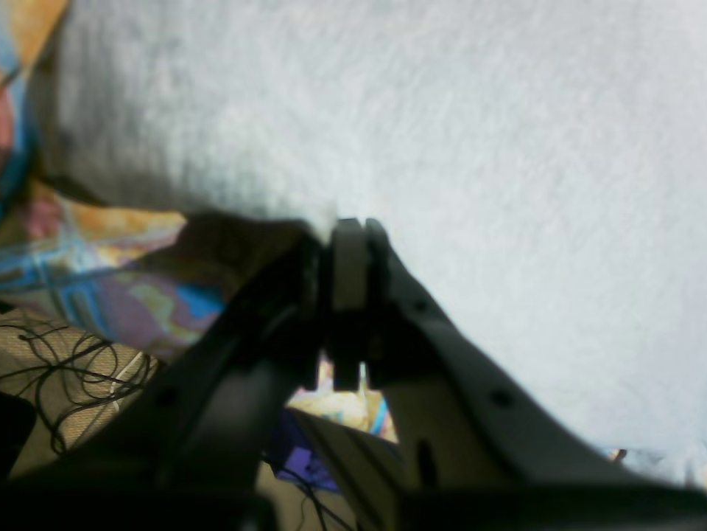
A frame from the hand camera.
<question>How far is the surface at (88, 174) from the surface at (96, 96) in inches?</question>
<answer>about 0.9 inches</answer>
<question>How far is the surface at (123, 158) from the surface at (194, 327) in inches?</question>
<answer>about 2.4 inches</answer>
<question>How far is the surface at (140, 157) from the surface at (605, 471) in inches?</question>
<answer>about 5.2 inches</answer>
